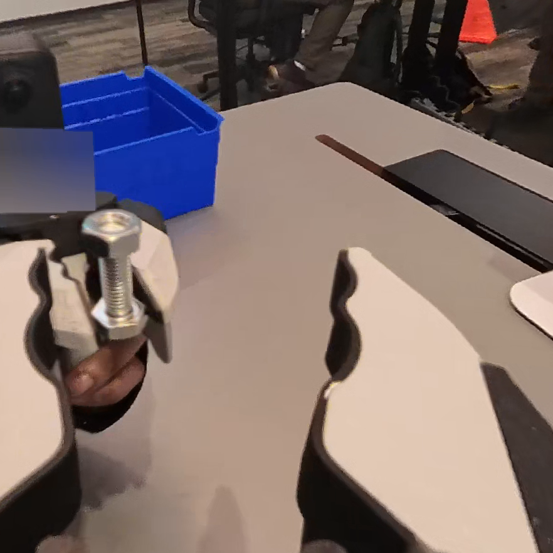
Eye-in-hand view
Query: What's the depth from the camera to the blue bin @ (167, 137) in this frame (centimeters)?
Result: approximately 48 centimeters
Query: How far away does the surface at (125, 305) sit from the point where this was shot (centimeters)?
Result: approximately 16 centimeters
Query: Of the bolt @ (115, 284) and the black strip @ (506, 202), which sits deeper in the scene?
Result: the black strip
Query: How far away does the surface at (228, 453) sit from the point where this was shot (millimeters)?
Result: approximately 333 millimeters
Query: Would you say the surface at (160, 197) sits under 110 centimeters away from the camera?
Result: yep
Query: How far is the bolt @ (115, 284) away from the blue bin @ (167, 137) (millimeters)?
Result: approximately 361 millimeters
